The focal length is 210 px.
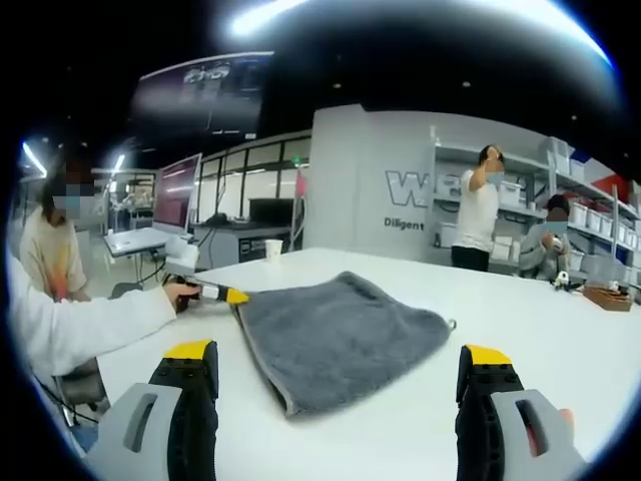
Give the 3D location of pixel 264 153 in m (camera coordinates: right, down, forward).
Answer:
(-1.445, -2.040, 3.994)

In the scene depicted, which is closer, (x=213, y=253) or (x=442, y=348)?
(x=442, y=348)

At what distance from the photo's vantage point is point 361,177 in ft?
9.27

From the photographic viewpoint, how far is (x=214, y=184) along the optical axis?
183.78 inches

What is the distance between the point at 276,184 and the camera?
3968mm

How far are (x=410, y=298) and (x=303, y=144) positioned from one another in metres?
3.82

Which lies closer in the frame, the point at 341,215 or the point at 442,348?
the point at 442,348

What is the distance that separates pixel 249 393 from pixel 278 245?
27.53 inches

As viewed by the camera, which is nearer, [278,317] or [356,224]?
[278,317]

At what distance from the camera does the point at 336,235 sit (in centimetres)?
299.1

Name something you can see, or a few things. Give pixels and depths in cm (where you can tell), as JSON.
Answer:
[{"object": "white sleeve", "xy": [84, 325]}, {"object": "towel", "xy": [336, 336], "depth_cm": 33.5}]

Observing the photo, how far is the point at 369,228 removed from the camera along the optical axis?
9.486 ft

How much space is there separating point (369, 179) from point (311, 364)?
2.83 m

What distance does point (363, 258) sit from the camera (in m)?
1.07

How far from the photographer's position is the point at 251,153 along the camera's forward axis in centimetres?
412.2

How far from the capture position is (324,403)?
0.18 m

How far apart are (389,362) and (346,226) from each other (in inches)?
106.84

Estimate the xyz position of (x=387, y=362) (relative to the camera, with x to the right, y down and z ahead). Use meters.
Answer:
(0.077, 0.159, 0.264)
